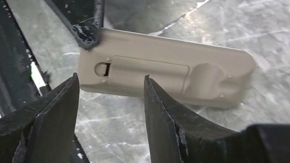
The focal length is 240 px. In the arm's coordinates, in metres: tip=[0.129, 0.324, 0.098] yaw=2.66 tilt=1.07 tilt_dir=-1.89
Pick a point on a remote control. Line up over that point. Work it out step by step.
Remote control: at (164, 72)
Where the gripper would land: (122, 85)
Offset right in the picture ≈ 0.028 m
Offset up in the picture ≈ 0.009 m
Picture right, in the arm's axes = (cos(yaw), sin(yaw)) = (cos(2.66), sin(2.66)) = (-0.886, 0.463)
Picture up, in the arm's axes = (-sin(yaw), cos(yaw)) = (-0.463, -0.886)
Move = offset right × picture right + offset up × picture up = 0.028 × (-0.886, 0.463) + 0.009 × (-0.463, -0.886) = (-0.029, 0.005) m
Target = tip + move = (0.129, 0.324) + (-0.029, 0.005) = (0.100, 0.329) m
Length of the move = √((-0.029)² + 0.005²) = 0.029 m
Lined up before the move (within 0.02 m)? 0.029 ≥ 0.02, so no
